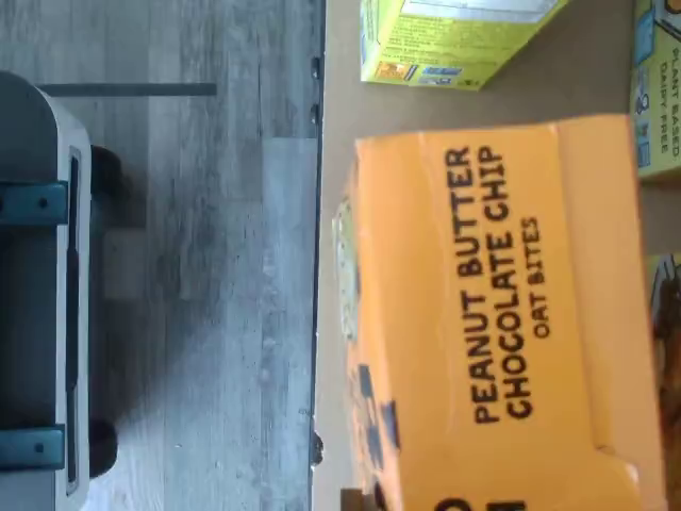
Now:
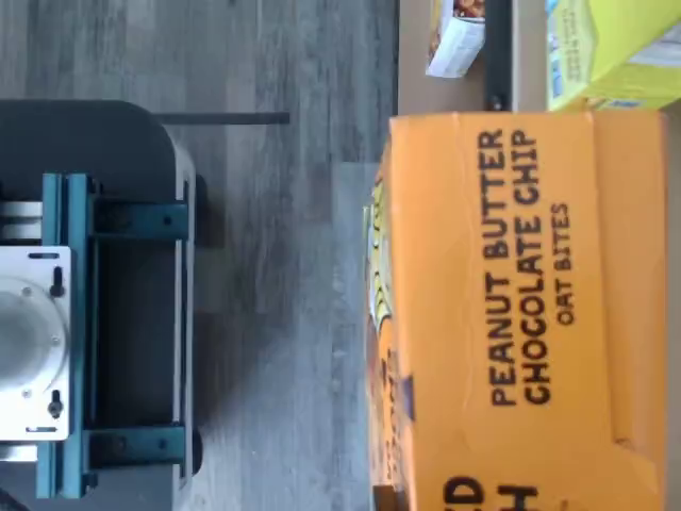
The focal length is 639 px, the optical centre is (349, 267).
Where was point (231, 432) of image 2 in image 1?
[153, 425]
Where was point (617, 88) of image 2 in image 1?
[417, 56]
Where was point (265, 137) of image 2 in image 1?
[190, 110]
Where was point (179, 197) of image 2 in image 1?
[62, 176]
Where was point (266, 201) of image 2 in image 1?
[191, 179]
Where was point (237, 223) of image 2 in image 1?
[160, 202]
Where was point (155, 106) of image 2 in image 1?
[73, 76]
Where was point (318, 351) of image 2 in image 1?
[247, 340]
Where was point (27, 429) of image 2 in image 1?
out of view
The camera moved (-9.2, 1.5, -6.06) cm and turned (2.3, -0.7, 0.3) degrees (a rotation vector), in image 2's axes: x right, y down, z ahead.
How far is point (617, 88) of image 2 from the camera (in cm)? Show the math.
Same point in image 1: (417, 56)
Lens distortion: small
With the camera's turn undone = (417, 56) rotated by (-2.3, 0.7, -0.3) degrees = (423, 83)
Shift in x = 423 - 617 = -194 px
Pixels from centre = 423 - 349 = 74 px
Depth = (focal length * move right - pixels from centre * move ahead) / shift = (639 * (-9.2) - 74 * (-6.06)) / (-194) = (-5878.8 - (-448.44)) / (-194) = -5430.36 / (-194) = 28.0 cm
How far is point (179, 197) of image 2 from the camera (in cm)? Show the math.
Same point in image 1: (62, 176)
Lens distortion: small
With the camera's turn undone = (62, 176) rotated by (-2.3, 0.7, -0.3) degrees = (72, 204)
Shift in x = 72 - 179 = -107 px
Pixels from centre = 72 - 349 = -277 px
Depth = (focal length * move right - pixels from centre * move ahead) / shift = (639 * (-9.2) - (-277) * (-6.06)) / (-107) = (-5878.8 - 1678.62) / (-107) = -7557.42 / (-107) = 70.6 cm
